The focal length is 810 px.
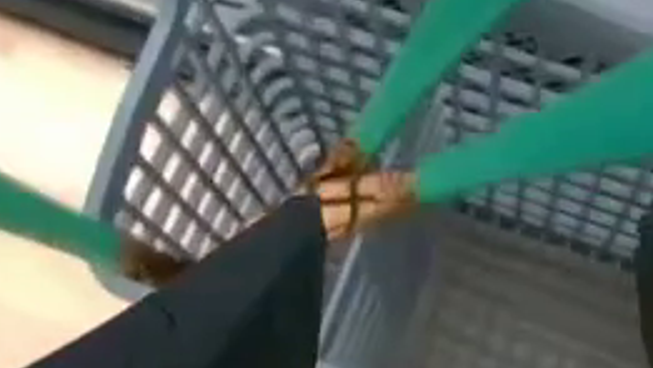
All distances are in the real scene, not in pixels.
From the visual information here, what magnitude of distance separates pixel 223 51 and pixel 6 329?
18.0 cm

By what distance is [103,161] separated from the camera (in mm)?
197

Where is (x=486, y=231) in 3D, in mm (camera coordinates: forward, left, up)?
(320, -64, -19)

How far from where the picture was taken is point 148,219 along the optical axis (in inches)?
8.47

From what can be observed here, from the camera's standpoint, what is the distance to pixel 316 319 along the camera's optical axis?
0.312 ft

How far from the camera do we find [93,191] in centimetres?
19.7

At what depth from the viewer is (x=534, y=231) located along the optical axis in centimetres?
30.9

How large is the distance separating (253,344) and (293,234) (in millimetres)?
19

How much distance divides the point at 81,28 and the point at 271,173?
0.160 metres

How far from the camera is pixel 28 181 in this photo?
359mm

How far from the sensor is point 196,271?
3.18 inches

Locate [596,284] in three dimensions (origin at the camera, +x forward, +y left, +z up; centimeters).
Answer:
(30.5, -10.3, -3.8)

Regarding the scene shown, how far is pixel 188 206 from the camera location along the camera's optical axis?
0.225m

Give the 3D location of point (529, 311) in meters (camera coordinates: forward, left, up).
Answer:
(0.307, -0.077, -0.048)

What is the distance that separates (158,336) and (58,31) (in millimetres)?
344

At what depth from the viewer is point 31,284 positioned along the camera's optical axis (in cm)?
34.4
